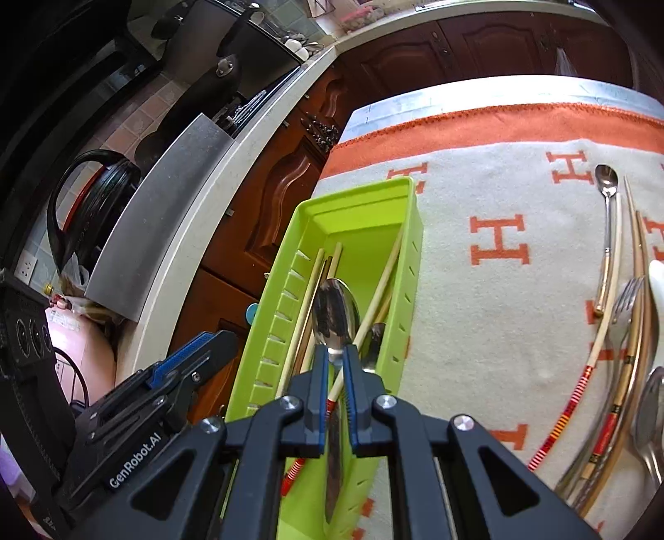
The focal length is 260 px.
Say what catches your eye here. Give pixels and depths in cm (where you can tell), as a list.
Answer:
- green tray (411,266)
- big spoon (335,315): 18.2 cm

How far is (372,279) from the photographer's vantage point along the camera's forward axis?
0.21 metres

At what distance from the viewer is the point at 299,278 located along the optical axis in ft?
0.77

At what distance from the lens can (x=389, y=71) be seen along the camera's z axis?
60.9 cm

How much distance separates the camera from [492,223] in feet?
0.54

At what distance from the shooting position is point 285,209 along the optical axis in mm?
450

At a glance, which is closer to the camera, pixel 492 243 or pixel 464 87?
pixel 492 243

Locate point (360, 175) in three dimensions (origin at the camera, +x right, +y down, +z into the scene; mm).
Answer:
(33, -132, 282)

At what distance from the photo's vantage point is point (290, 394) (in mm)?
86

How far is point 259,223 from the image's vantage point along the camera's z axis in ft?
1.33

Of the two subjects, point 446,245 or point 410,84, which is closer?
point 446,245

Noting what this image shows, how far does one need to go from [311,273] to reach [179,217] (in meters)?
0.24

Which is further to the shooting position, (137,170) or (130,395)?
(137,170)

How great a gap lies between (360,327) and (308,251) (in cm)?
10.1

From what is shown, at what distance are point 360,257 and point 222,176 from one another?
0.24 metres

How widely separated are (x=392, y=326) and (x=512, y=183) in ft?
0.55

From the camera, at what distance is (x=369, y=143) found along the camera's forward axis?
0.30 meters

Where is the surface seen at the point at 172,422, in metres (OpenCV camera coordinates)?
(-0.062, 0.053, 0.073)
